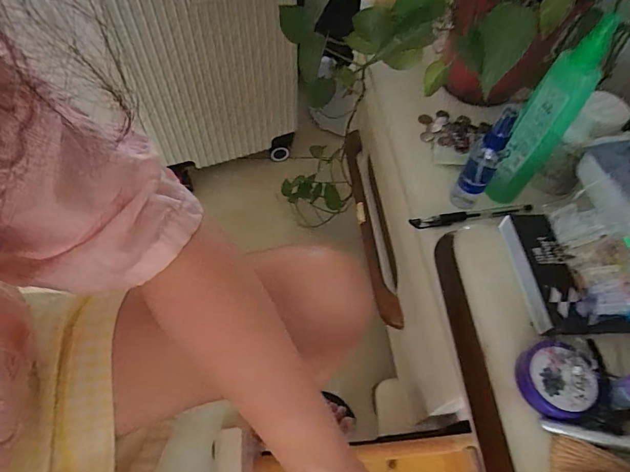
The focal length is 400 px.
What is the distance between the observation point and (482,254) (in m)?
0.362

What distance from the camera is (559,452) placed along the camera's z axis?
0.269m

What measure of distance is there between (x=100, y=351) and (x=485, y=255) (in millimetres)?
351

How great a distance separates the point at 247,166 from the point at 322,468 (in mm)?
860

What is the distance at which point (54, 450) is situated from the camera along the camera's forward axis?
349mm

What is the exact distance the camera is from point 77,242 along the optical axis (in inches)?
9.10

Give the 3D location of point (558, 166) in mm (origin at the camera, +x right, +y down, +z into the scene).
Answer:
(278, -79, 456)

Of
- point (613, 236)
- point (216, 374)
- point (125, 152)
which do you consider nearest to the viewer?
point (125, 152)

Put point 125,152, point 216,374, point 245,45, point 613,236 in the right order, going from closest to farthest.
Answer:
point 125,152 < point 216,374 < point 613,236 < point 245,45

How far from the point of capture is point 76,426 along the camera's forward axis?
0.345 metres

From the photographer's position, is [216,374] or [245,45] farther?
[245,45]

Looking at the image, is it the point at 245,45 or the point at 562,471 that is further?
the point at 245,45

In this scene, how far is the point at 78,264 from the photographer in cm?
24.0

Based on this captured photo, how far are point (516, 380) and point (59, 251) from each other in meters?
0.320

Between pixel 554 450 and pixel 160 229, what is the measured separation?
0.305m

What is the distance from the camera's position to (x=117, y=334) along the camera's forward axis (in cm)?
34.6

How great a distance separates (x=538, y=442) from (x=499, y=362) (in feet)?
0.188

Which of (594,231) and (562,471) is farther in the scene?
(594,231)

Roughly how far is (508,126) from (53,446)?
19.84 inches

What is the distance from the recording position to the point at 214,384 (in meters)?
0.283

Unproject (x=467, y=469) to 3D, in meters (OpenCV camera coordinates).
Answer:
(0.180, 0.275, 0.470)

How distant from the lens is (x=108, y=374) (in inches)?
13.85

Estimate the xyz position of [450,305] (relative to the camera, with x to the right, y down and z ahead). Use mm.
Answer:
(138, 70, 406)
